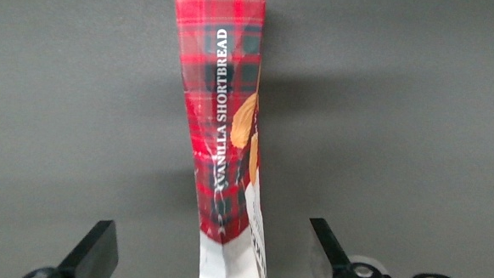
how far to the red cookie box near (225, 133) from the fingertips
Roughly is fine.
5 cm
